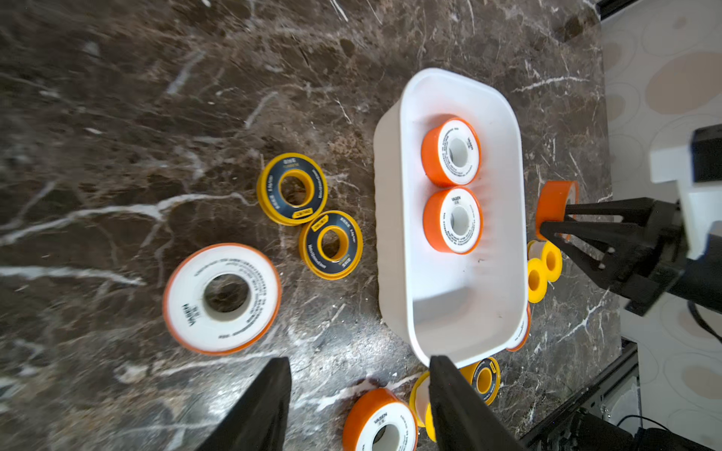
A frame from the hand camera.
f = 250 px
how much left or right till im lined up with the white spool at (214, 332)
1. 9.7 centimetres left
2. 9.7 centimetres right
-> 1. 9.7 centimetres left
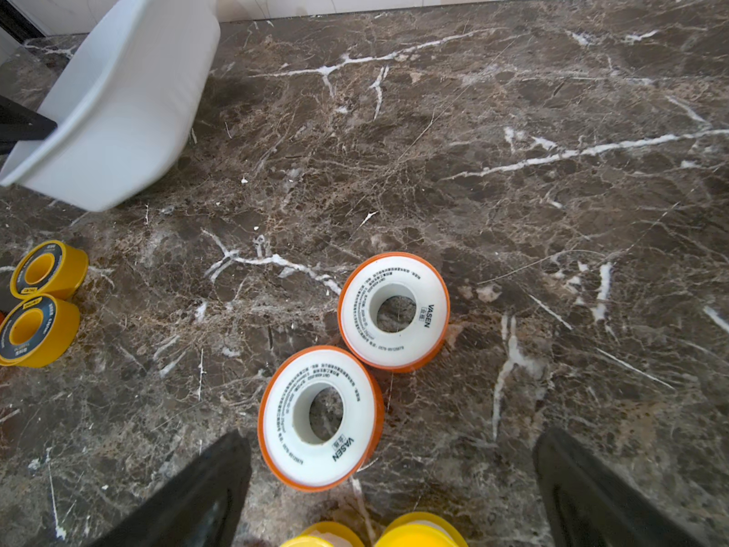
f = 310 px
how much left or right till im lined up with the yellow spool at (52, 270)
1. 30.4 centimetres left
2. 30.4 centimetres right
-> 1. 30.4 centimetres left
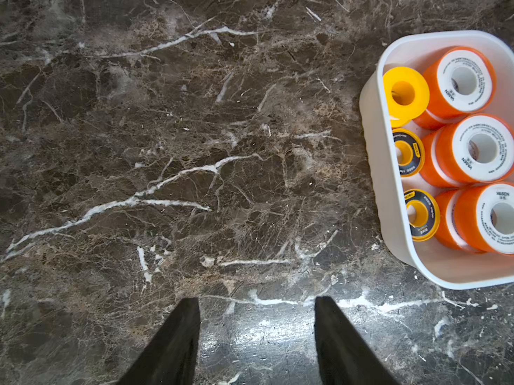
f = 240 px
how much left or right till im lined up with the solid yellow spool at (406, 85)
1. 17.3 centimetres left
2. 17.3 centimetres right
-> 2. 17.3 centimetres right
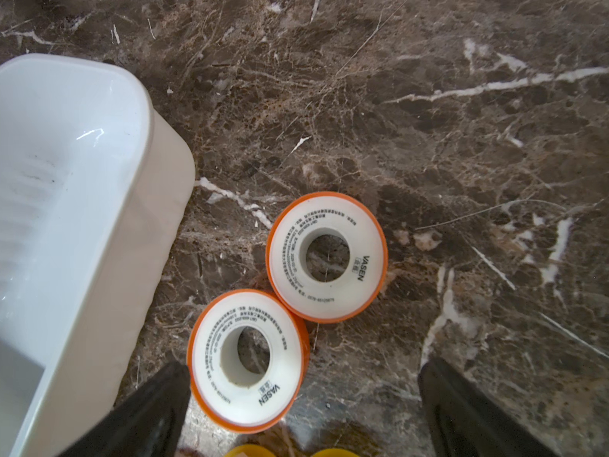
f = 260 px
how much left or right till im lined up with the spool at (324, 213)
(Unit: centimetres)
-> 1.1 centimetres right.
